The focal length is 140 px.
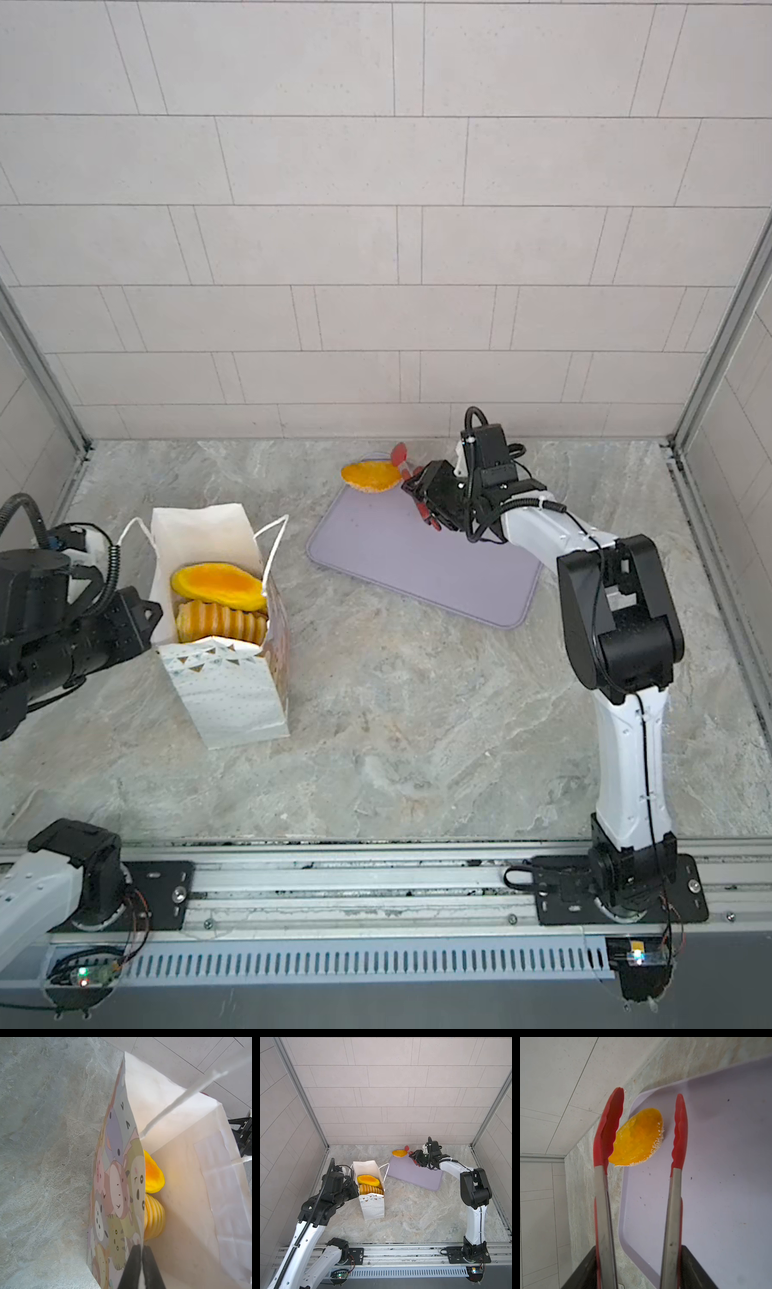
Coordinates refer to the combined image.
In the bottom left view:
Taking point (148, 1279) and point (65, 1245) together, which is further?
point (65, 1245)

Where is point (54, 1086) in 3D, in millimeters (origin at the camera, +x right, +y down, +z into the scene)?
(-174, -175, 374)

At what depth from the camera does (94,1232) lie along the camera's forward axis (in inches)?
8.11

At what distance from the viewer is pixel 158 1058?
55.2 cm

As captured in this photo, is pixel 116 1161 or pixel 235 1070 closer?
pixel 116 1161

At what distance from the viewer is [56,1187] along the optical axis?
31.4cm

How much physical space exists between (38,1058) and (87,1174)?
0.961 feet

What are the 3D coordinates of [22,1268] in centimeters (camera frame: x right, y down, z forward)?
(-18.2, 17.5, 26.1)

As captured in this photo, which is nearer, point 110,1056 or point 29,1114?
point 29,1114

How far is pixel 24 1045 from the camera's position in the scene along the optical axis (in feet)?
1.233

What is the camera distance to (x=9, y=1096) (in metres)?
0.332

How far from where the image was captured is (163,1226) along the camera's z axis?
252 mm

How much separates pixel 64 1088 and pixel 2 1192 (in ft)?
0.852

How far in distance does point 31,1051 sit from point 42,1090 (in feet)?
0.323

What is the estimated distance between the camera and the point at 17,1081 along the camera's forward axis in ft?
1.138

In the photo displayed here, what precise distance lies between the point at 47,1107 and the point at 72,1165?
0.460 feet

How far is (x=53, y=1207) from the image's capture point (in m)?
0.303
